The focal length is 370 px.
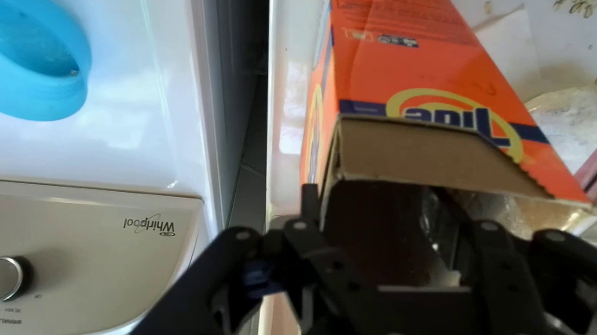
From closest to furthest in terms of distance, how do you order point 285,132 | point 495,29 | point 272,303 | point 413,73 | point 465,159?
point 465,159 < point 413,73 < point 495,29 < point 285,132 < point 272,303

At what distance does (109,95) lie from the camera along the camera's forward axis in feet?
1.253

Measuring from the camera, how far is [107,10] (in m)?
0.319

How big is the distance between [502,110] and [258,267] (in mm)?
134

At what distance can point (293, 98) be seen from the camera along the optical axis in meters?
0.377

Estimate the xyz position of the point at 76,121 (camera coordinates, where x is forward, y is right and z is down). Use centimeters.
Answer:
(40.7, -24.5, -5.1)

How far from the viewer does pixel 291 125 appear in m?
0.402

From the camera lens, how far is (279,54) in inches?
13.49

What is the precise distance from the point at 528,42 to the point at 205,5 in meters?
0.284

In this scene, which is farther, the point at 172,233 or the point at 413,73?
the point at 172,233

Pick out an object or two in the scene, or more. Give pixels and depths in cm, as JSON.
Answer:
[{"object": "light blue bowl", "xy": [37, 98], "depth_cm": 35.5}, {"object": "Whirlpool machine", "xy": [136, 91], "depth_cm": 37.7}]

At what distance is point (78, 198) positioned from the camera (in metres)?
0.469

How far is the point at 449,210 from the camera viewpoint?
139mm

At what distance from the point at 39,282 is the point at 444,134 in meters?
0.485

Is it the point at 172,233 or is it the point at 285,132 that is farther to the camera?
the point at 172,233

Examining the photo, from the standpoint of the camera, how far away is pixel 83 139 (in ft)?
1.396

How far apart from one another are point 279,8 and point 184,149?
7.94 inches

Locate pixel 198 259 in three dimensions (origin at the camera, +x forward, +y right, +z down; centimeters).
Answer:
(10.6, -2.9, 2.7)
